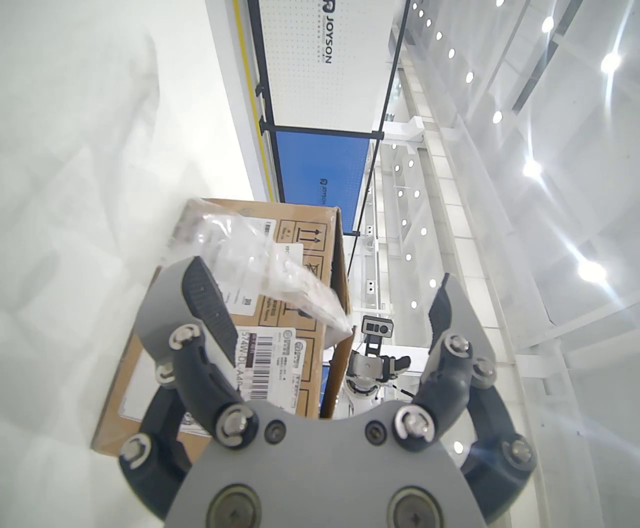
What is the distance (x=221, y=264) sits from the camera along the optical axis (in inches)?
8.88

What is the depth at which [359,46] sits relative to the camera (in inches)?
67.12

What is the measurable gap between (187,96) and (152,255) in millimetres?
160

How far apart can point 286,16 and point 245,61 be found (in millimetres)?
424

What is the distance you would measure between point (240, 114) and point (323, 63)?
76.0 cm

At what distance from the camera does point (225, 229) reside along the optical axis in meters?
0.242

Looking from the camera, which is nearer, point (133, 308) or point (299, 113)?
point (133, 308)

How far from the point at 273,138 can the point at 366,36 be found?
116.6cm

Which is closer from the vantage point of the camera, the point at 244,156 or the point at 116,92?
the point at 116,92

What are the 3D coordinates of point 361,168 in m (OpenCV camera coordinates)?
(0.384, -1.041, 2.601)

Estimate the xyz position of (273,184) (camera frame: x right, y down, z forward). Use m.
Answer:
(-0.637, -0.951, 2.849)

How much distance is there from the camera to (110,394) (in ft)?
0.570

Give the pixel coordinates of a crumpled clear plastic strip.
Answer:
[300, 290]

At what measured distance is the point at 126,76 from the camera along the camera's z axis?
0.518 feet

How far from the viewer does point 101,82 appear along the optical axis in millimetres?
140

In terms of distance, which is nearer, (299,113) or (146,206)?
(146,206)

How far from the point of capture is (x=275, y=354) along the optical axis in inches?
7.60

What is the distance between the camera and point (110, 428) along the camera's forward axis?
16.1cm
